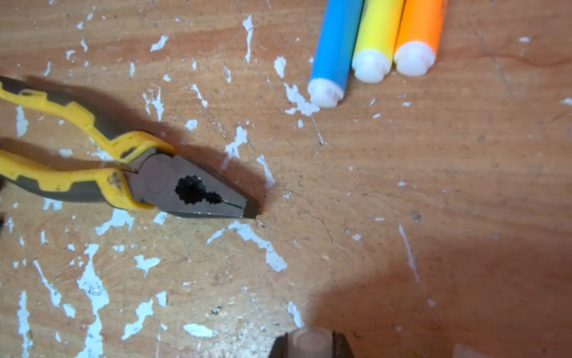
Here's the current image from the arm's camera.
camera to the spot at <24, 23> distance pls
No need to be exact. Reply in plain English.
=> Seen from the camera, the spot at <24, 23> lies at a depth of 8 inches.
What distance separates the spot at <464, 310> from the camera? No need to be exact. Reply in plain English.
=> Seen from the camera, the spot at <464, 310> lies at a depth of 4 inches.
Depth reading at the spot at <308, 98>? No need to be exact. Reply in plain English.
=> The estimated depth of the spot at <308, 98> from the camera is 5 inches.
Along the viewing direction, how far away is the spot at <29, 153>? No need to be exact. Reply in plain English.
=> Measured from the camera, the spot at <29, 153> is 7 inches away.
